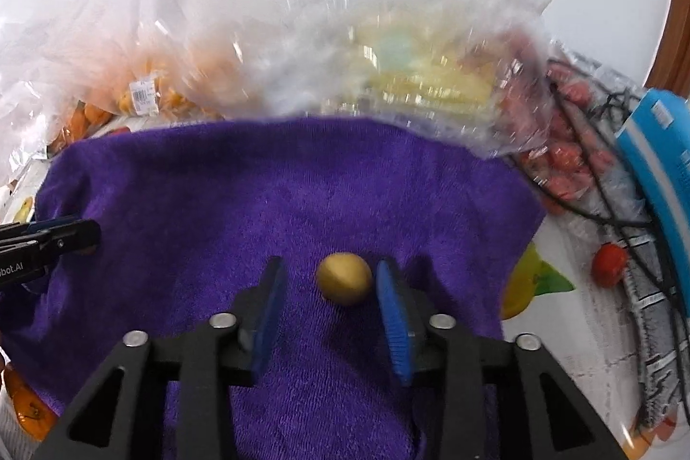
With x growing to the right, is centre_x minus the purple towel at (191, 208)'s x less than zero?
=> no
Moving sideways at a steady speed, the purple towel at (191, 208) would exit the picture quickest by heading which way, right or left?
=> left
